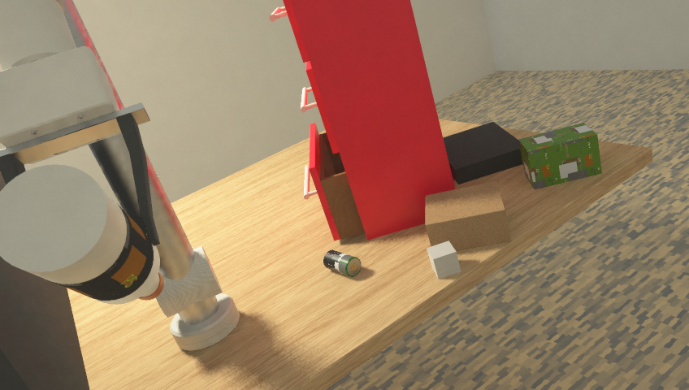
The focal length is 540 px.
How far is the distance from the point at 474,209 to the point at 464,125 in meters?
0.57

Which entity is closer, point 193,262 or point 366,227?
point 193,262

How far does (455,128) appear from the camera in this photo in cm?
138.5

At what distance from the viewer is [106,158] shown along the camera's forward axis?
0.71 metres

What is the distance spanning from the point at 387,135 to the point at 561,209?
311mm

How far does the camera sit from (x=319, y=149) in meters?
1.12

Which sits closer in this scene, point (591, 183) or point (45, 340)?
point (45, 340)

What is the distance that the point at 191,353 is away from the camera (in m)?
0.84

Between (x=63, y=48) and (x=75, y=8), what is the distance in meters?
0.27

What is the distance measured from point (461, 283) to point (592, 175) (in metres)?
0.35

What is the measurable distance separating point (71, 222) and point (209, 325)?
572mm

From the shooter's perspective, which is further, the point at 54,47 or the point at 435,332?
the point at 435,332

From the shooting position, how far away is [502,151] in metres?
1.09

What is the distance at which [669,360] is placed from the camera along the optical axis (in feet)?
4.75

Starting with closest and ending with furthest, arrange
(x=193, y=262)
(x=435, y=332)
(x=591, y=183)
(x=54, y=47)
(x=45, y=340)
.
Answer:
(x=54, y=47) → (x=45, y=340) → (x=193, y=262) → (x=591, y=183) → (x=435, y=332)

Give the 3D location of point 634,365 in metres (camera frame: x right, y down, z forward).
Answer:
(0.782, 0.459, 1.465)

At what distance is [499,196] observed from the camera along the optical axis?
34.49 inches

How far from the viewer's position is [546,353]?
62.66 inches

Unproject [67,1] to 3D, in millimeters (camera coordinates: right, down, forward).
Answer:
(-327, -229, 642)

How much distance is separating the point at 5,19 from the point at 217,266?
0.72 m

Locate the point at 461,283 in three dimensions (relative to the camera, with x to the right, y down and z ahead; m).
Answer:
(0.175, 0.133, 0.813)

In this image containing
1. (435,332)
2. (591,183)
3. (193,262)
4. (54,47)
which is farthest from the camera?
(435,332)

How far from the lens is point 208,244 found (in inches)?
46.85
